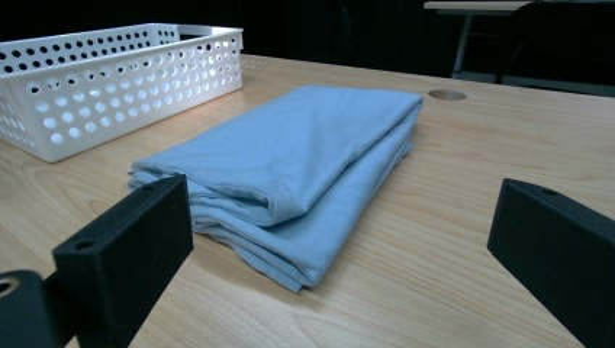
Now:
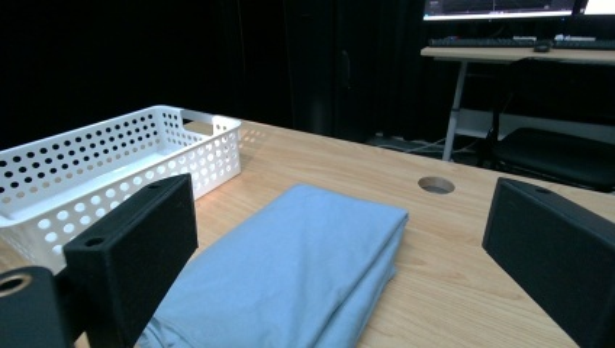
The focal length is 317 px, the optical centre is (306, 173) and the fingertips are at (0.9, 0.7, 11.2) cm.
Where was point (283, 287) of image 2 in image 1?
[295, 150]
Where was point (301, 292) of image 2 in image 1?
[314, 151]
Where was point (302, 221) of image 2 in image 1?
[312, 105]
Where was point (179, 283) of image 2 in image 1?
[182, 147]
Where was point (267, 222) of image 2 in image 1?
[274, 108]
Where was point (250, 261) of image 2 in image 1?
[258, 133]
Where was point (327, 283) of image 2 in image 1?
[341, 142]
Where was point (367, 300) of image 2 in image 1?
[386, 158]
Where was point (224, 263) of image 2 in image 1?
[230, 134]
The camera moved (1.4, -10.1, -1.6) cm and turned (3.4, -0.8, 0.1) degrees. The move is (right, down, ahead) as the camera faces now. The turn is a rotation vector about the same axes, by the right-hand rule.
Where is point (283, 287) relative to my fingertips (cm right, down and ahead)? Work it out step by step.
Match in image 1: (295, 150)
Lens distortion: small
Corrected for the turn = (295, 150) rotated by (-3.4, 0.8, -0.1) degrees = (299, 169)
Shift in y = 169 - 287 = -118 px
Pixels from centre = 169 - 173 = -4 px
Depth = (focal length * move down - pixels from centre * move ahead) / shift = (317 * (-10.1) - (-4) * (-1.6)) / (-118) = (-3201.7 - 6.4) / (-118) = -3208.1 / (-118) = 27.2 cm
Right of the camera = (x - centre x) * depth / focal length = (283 - 306) * 27.2 / 317 = -2.0 cm
Down from the camera = (y - centre y) * depth / focal length = (287 - 173) * 27.2 / 317 = 9.8 cm
Offset = (right, down, depth) - fingertips = (-2.0, 9.8, 27.2) - (0.9, 0.7, 11.2) = (-2.9, 9.1, 16.0) cm
Would the fingertips close on that exact spot? no
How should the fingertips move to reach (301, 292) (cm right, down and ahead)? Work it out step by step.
Match in image 1: (314, 151)
Lens distortion: small
Corrected for the turn = (314, 151) rotated by (-3.4, 0.8, -0.1) degrees = (318, 170)
Shift in y = 170 - 292 = -122 px
Pixels from centre = 170 - 173 = -3 px
Depth = (focal length * move down - pixels from centre * move ahead) / shift = (317 * (-10.1) - (-3) * (-1.6)) / (-122) = (-3201.7 - 4.8) / (-122) = -3206.5 / (-122) = 26.3 cm
Right of the camera = (x - centre x) * depth / focal length = (301 - 306) * 26.3 / 317 = -0.4 cm
Down from the camera = (y - centre y) * depth / focal length = (292 - 173) * 26.3 / 317 = 9.9 cm
Offset = (right, down, depth) - fingertips = (-0.4, 9.9, 26.3) - (0.9, 0.7, 11.2) = (-1.3, 9.2, 15.1) cm
Would the fingertips close on that exact spot? no
